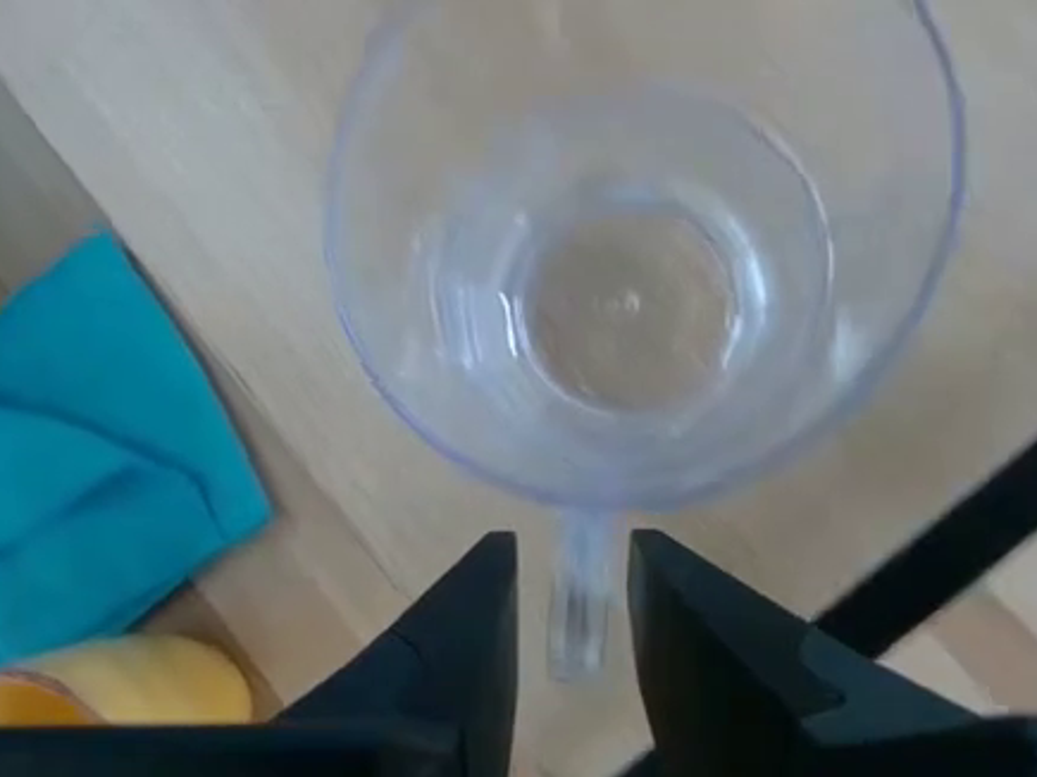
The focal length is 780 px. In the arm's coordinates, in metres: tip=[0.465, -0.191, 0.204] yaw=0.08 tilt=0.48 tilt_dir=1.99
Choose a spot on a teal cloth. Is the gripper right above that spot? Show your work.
Teal cloth: at (56, 454)
Going straight down, the gripper lands at: (624, 522)
Offset right in the picture ≈ -0.235 m
Offset up in the picture ≈ 0.028 m
Picture right, in the arm's axes = (cos(yaw), sin(yaw)) = (cos(0.08), sin(0.08)) = (0.997, 0.080)
Picture up, in the arm's axes = (-sin(yaw), cos(yaw)) = (-0.080, 0.997)
Move = offset right * picture right + offset up * picture up = -0.235 * (0.997, 0.080) + 0.028 * (-0.080, 0.997) = (-0.237, 0.009) m
New position = tip + move = (0.465, -0.191) + (-0.237, 0.009) = (0.228, -0.182) m
Distance to move = sqrt((-0.237)^2 + 0.009^2) = 0.237 m
Lined up (within 0.02 m)? 0.237 >= 0.02, so no
